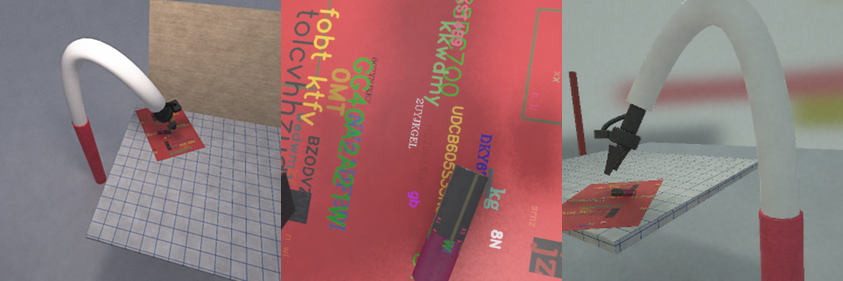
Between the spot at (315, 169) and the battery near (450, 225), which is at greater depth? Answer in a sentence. For the spot at (315, 169) versus the battery near (450, 225), the deeper object is the spot at (315, 169).
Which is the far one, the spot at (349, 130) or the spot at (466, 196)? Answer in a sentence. Of the two, the spot at (349, 130) and the spot at (466, 196), the farther is the spot at (349, 130).
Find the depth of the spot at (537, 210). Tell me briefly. The depth of the spot at (537, 210) is 159 mm.
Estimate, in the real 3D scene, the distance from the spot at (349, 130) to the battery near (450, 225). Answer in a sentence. In the real scene, the spot at (349, 130) and the battery near (450, 225) are separated by 90 mm, point to point.
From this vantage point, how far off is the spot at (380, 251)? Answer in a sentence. The camera is separated from the spot at (380, 251) by 172 mm.
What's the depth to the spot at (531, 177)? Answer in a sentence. From where the picture was taken, the spot at (531, 177) is about 161 mm away.
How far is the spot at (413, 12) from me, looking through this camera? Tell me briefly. The spot at (413, 12) sits 178 mm from the camera.
